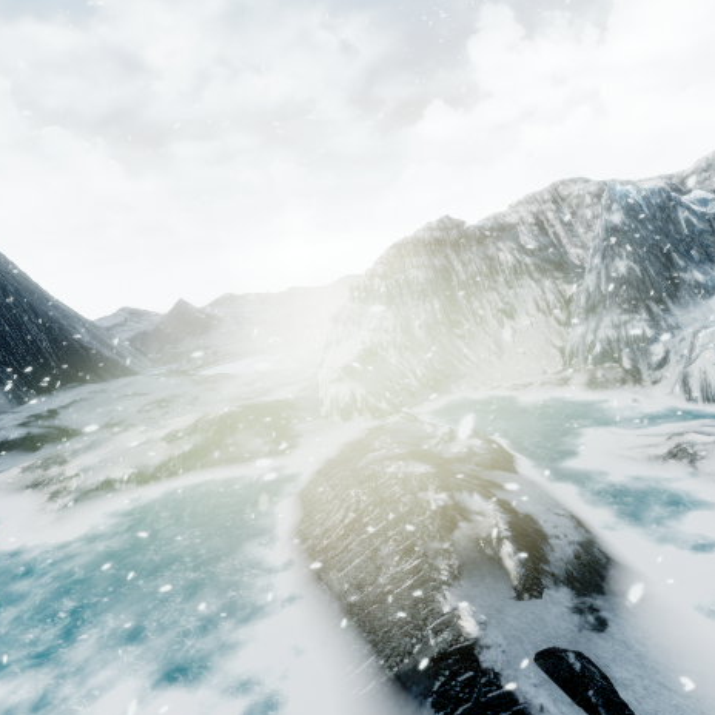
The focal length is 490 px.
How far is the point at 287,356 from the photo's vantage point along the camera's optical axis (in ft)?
90.0

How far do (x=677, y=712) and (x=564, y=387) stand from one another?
9340mm

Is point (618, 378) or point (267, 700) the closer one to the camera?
point (267, 700)

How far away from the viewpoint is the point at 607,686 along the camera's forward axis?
4493 millimetres

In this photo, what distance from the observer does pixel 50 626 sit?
7.17 metres

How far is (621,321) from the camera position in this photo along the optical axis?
45.6 ft

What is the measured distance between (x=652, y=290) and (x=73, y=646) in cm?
1528

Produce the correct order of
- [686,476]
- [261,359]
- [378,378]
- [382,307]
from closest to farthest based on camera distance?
[686,476], [378,378], [382,307], [261,359]

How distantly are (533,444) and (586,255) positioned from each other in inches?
416

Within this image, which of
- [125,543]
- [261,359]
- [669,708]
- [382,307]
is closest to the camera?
[669,708]

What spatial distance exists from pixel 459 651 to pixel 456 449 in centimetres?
451

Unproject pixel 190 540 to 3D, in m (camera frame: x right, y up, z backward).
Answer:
(-2.98, -3.18, -8.95)

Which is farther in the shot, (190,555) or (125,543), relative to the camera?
(125,543)

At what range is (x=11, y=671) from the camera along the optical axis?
6.42 m

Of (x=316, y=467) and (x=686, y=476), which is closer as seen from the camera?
(x=686, y=476)

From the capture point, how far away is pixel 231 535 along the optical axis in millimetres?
8885

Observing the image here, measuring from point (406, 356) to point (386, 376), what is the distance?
1289mm

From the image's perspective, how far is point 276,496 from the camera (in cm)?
988

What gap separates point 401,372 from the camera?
14.8m

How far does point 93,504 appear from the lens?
34.8ft

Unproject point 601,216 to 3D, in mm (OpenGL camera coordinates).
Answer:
(8244, 4846, -16846)

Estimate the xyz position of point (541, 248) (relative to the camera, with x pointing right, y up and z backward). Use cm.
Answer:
(675, 408, -1832)

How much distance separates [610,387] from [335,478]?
24.3 ft
